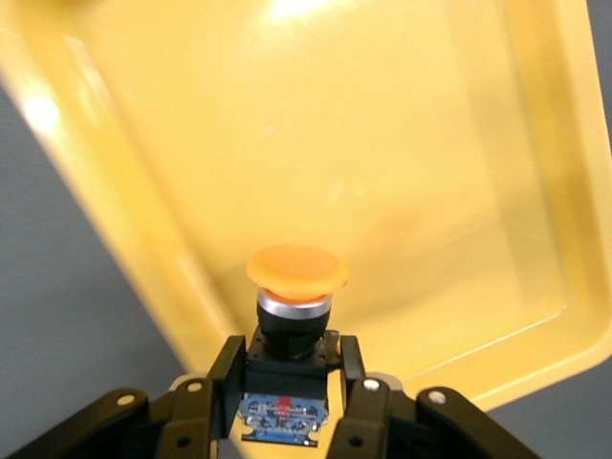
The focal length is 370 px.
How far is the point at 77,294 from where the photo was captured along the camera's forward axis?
232 millimetres

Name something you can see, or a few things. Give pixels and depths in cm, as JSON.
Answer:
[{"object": "yellow-capped button", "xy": [297, 271], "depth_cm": 14.1}]

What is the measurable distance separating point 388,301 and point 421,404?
143 millimetres

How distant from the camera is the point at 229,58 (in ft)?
0.651

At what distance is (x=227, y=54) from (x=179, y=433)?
18.1 cm

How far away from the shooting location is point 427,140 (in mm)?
220

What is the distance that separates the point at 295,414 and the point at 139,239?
121 mm

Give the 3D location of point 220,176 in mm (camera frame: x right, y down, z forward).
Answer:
(-51, -32, 215)

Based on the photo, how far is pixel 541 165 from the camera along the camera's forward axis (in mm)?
230

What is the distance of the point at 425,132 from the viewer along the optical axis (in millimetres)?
219

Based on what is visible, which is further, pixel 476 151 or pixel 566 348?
pixel 566 348

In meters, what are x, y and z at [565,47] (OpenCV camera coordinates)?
(0.132, -0.095, 0.189)

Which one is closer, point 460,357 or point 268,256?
point 268,256

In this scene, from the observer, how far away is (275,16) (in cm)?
19.4

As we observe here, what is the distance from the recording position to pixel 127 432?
103mm

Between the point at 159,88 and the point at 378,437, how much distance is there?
0.195 m

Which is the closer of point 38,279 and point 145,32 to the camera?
point 145,32

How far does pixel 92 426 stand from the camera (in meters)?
0.097
